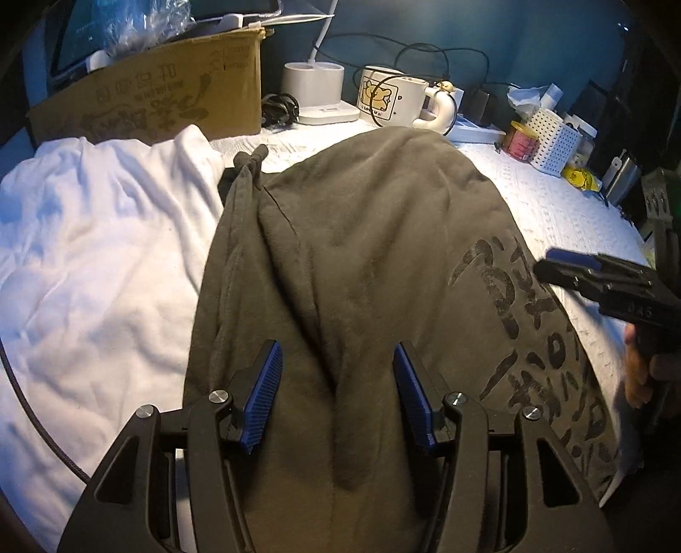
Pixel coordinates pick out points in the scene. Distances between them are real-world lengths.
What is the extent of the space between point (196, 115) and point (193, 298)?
20.6cm

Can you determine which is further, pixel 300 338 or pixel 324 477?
pixel 300 338

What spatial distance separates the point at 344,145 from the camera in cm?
18.9

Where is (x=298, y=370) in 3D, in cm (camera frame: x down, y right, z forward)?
(4.1, -1.8, 11.4)

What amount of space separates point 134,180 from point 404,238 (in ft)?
0.66

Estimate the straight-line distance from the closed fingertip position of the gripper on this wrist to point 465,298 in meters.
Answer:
0.08

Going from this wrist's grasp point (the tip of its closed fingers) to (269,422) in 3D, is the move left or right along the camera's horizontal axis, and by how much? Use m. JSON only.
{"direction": "left", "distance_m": 0.029}

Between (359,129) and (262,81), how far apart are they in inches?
6.24

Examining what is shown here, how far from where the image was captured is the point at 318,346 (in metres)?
0.12

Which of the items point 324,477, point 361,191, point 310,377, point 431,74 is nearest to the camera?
point 324,477

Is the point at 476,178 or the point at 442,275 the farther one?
the point at 476,178

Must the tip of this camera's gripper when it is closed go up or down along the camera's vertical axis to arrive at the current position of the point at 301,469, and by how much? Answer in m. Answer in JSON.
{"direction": "down", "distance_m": 0.042}

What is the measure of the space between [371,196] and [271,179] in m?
0.08

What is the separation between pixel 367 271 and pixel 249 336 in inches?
2.66

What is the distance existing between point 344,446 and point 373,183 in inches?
6.07

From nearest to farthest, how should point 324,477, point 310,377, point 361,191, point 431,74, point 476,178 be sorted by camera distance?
1. point 324,477
2. point 310,377
3. point 361,191
4. point 476,178
5. point 431,74

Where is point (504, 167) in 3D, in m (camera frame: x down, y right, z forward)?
(-0.176, 0.255, 0.314)

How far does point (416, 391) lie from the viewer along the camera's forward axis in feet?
0.28

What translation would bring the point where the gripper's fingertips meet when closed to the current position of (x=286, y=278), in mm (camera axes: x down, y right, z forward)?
(-36, -26, 0)

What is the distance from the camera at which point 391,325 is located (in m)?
0.12

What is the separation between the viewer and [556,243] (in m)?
0.22

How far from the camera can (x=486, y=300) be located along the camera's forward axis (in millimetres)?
136

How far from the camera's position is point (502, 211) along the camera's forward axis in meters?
0.17

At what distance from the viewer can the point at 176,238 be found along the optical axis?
13.7cm

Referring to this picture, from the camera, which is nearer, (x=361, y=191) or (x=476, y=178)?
(x=361, y=191)

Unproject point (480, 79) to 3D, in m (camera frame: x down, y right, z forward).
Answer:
(-0.334, 0.236, 0.287)

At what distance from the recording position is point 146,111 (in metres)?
0.16
